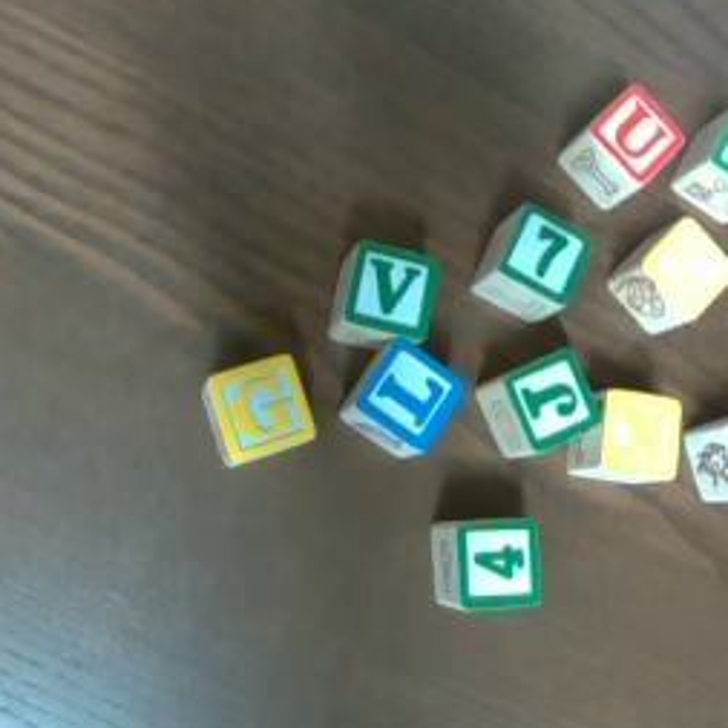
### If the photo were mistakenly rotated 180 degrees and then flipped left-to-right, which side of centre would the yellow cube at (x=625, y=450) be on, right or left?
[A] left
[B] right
[B] right

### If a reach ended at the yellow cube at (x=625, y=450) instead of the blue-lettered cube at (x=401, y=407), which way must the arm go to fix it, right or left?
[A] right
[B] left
[B] left

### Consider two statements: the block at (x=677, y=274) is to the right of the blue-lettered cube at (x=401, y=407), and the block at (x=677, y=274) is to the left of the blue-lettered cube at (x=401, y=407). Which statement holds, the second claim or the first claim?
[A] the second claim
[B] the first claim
[B] the first claim

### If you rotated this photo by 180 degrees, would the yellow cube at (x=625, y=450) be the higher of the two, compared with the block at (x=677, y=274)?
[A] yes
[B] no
[A] yes

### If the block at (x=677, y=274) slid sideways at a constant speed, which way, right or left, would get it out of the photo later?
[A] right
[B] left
[B] left

